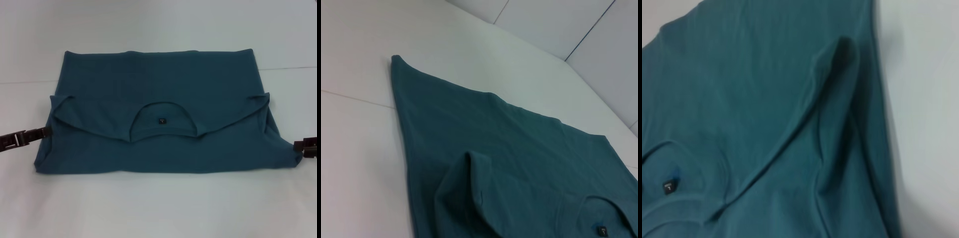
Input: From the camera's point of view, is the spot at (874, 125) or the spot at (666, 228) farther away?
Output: The spot at (666, 228), it's more distant.
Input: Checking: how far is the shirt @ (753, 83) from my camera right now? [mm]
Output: Roughly 385 mm from the viewpoint.
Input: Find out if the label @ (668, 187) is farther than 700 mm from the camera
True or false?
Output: False
